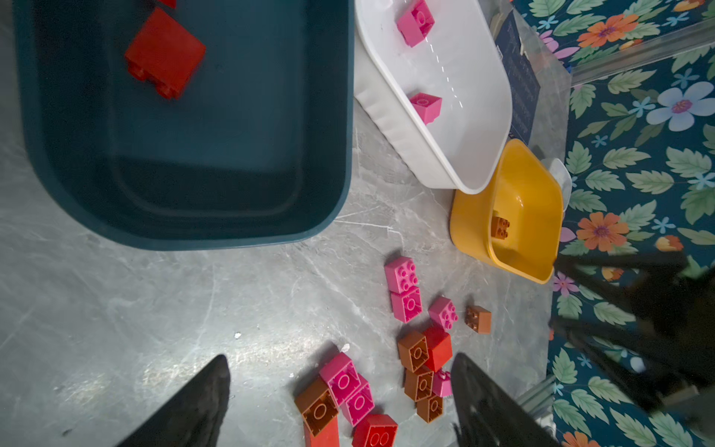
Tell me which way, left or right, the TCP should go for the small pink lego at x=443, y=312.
Right
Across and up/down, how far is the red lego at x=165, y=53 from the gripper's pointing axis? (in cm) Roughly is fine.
12 centimeters left; 11 centimeters up
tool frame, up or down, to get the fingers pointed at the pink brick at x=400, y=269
Down
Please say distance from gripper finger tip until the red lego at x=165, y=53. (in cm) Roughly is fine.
Approx. 21 centimeters
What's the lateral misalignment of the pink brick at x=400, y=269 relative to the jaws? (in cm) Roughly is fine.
6 centimeters right
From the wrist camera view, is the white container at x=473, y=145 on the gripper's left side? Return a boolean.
False
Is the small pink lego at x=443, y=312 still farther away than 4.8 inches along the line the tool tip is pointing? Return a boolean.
True
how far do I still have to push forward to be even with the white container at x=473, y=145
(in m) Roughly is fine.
Approx. 0.29 meters
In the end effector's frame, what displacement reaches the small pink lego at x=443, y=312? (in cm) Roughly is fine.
13 centimeters right; 17 centimeters down; 19 centimeters forward
